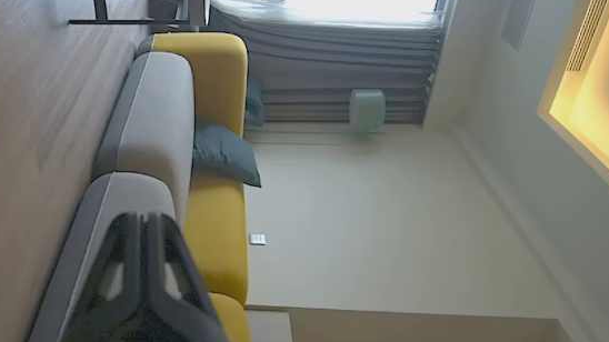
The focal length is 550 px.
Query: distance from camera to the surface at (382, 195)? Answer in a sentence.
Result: The distance from the camera to the surface at (382, 195) is 3.68 meters.
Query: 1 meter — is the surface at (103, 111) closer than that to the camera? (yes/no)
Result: no
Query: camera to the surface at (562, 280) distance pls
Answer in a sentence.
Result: The surface at (562, 280) lies at roughly 3.23 meters from the camera.
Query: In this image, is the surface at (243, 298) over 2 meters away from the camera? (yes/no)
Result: yes
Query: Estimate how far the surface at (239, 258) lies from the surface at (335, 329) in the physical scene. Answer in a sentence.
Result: The straight-line distance between the surface at (335, 329) and the surface at (239, 258) is 0.70 meters.
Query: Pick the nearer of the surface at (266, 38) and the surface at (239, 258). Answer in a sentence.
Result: Of the surface at (266, 38) and the surface at (239, 258), the lower depth value goes to the surface at (239, 258).
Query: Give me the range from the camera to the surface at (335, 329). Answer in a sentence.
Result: Measured from the camera, the surface at (335, 329) is 2.88 meters away.
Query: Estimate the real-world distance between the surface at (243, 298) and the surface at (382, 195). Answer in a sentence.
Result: Between the surface at (243, 298) and the surface at (382, 195), the distance is 1.48 meters.
